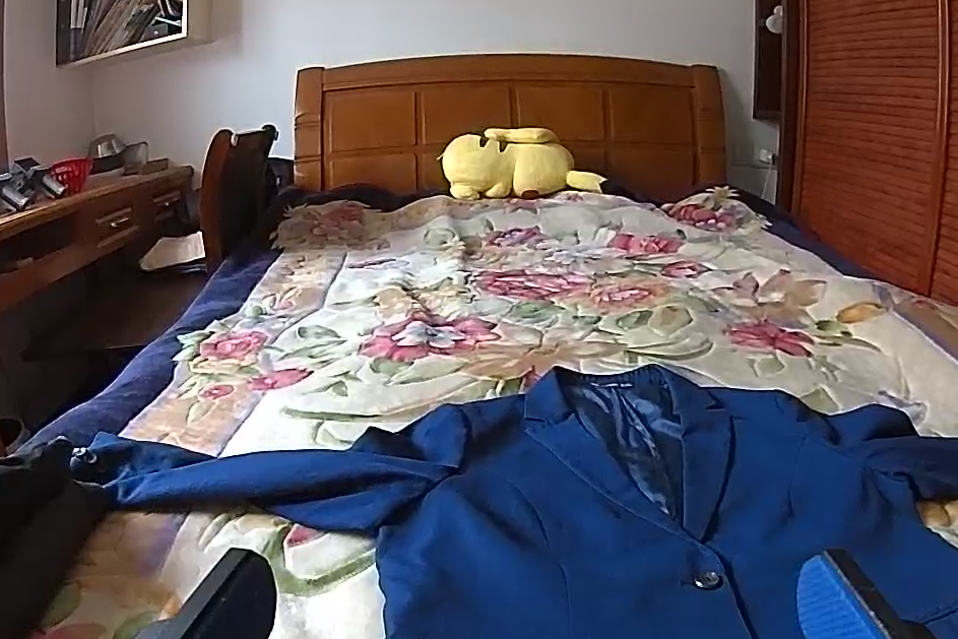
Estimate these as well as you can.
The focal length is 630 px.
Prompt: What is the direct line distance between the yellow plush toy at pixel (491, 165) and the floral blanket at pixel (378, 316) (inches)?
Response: About 33.1 in, straight-line.

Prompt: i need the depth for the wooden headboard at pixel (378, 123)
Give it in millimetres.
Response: 1835 mm from the camera.

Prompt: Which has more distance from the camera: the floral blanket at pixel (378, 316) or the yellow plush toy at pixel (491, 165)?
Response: My answer is the yellow plush toy.

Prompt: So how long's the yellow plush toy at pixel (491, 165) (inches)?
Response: About 14.6 in.

